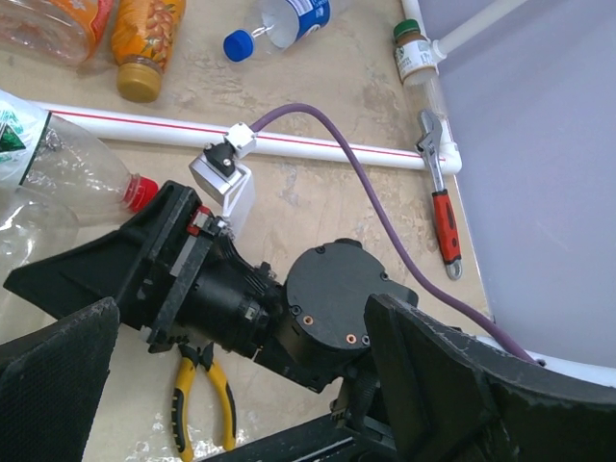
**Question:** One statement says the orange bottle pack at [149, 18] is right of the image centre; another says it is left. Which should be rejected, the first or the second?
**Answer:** the first

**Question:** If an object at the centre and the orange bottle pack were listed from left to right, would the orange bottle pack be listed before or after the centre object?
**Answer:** before

